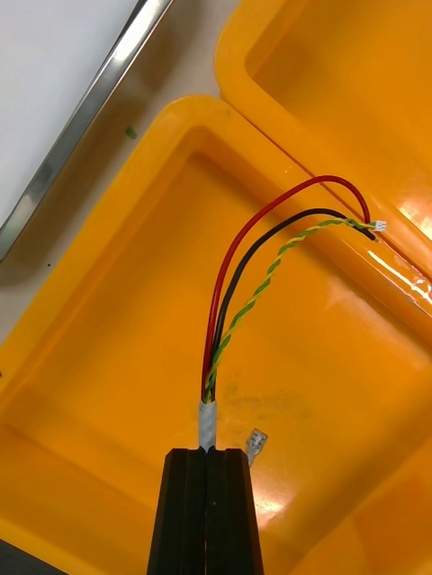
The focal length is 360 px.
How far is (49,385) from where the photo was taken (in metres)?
0.28

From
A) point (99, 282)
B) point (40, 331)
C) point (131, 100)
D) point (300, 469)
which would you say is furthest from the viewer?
point (300, 469)

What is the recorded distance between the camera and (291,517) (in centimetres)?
32.1

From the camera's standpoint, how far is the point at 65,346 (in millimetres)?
272

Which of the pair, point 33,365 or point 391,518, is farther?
point 391,518

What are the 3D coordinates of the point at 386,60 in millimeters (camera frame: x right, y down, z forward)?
(116, -147, 228)

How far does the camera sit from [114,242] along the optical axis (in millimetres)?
201

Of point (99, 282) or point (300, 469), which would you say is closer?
point (99, 282)

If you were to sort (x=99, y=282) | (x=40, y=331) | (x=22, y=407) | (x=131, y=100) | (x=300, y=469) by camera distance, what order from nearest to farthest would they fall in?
(x=40, y=331)
(x=131, y=100)
(x=99, y=282)
(x=22, y=407)
(x=300, y=469)

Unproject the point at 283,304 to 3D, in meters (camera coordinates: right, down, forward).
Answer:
(0.057, 0.013, 0.268)

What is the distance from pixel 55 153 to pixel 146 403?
0.19 metres

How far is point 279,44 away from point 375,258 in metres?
0.15

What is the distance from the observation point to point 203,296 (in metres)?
0.27

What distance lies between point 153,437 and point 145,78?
0.884 feet

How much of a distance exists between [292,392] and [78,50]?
0.29 metres

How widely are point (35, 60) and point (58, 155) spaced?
0.07 metres

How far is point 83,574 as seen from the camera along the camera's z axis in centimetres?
24.3

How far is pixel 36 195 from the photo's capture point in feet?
0.71

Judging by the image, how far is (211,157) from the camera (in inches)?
9.25

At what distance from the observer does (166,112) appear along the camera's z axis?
0.17 meters

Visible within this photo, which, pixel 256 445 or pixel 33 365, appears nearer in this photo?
pixel 33 365

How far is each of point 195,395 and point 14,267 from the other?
16.8 centimetres

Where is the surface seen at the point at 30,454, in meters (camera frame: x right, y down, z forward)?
(-0.143, 0.134, 0.282)
